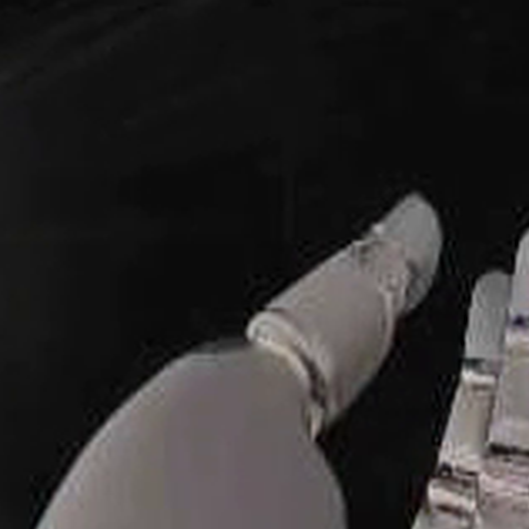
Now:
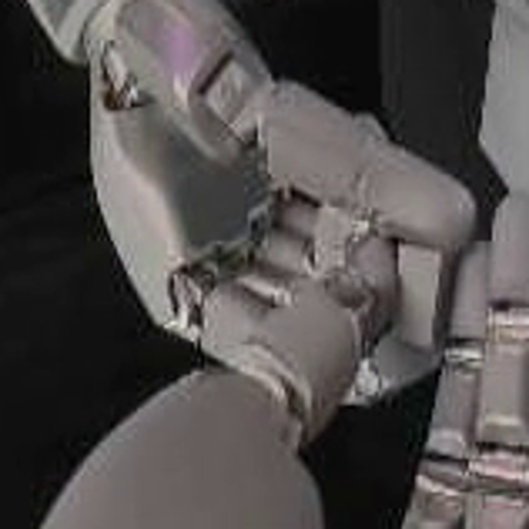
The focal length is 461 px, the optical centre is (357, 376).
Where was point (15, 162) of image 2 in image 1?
out of view
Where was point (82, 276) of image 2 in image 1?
[151, 14]
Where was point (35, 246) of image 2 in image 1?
out of view
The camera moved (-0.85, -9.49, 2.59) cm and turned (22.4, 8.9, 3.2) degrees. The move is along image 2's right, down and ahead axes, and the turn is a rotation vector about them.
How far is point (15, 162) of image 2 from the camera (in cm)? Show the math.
Match in image 1: out of view, so can't triangulate
Estimated depth ≈ 124.9 cm
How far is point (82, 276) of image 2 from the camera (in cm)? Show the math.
Match in image 1: (151, 14)
Lens distortion: too large to triangulate
Estimated depth ≈ 108.1 cm
